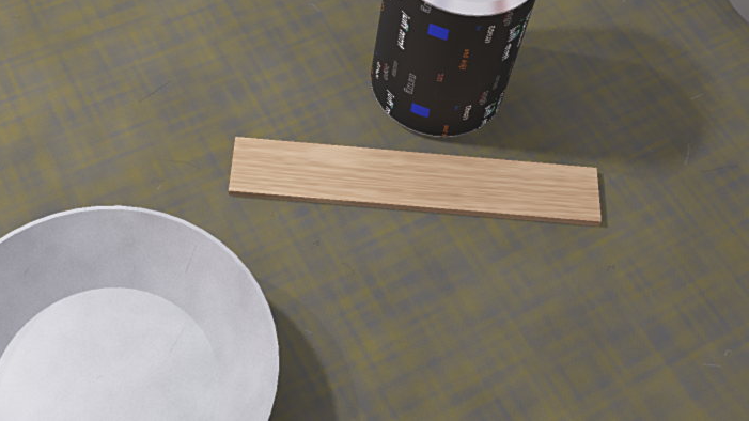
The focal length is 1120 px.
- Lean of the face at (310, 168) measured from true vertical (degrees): 90
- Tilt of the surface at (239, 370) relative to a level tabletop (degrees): 52
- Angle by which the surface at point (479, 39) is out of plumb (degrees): 0
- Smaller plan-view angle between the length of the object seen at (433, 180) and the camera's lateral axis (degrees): 2
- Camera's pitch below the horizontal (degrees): 60
